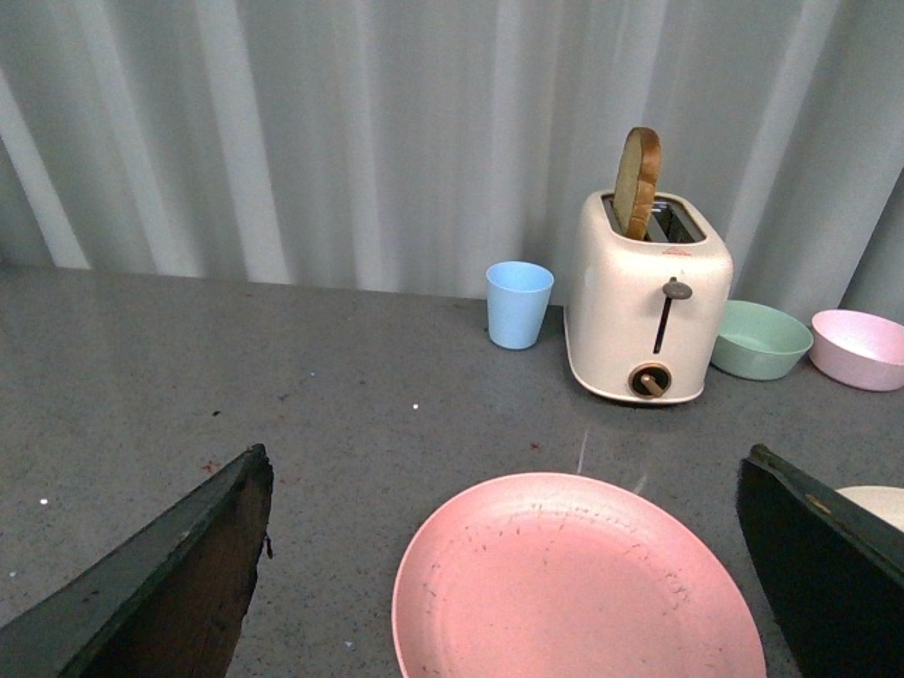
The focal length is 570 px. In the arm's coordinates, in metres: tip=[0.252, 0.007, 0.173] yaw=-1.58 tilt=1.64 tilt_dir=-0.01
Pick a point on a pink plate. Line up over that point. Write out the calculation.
Pink plate: at (579, 585)
Spot straight below the gripper: below the image
Gap right in the image ≈ 0.089 m
Gap up in the image ≈ 0.202 m
Image right, in the arm's axes = (cos(yaw), sin(yaw)) = (cos(-1.58), sin(-1.58)) = (-0.009, -1.000)
Image up, in the arm's axes = (-sin(yaw), cos(yaw)) = (1.000, -0.009)
Move = gap right * image right + gap up * image up = 0.089 * (-0.009, -1.000) + 0.202 * (1.000, -0.009) = (0.201, -0.091) m
Target = tip + move = (0.252, 0.007) + (0.201, -0.091) = (0.453, -0.084) m
Distance to move = sqrt(0.201^2 + (-0.091)^2) = 0.221 m
Lined up already (within 0.02 m)? 0.221 >= 0.02, so no
